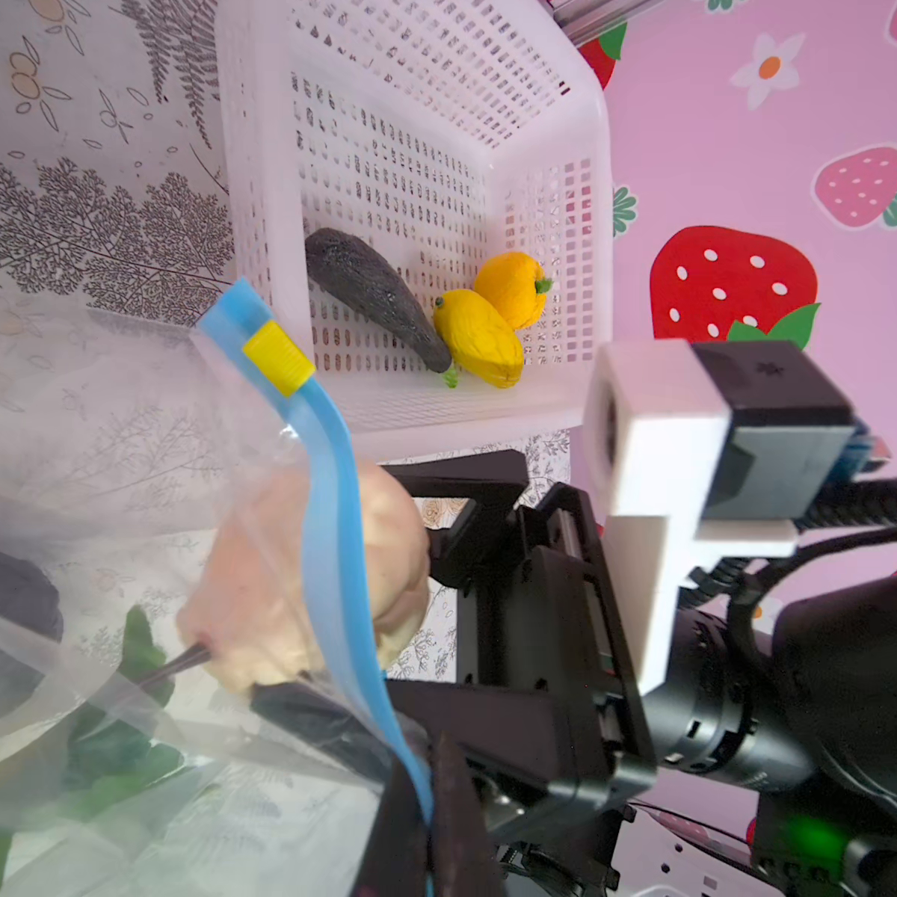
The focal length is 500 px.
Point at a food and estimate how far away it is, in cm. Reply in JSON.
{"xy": [487, 350], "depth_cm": 41.0}
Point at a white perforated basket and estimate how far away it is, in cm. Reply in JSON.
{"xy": [418, 128], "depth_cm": 39.7}
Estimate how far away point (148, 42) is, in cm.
25.4
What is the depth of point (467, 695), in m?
0.126
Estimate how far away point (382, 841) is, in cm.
6.7
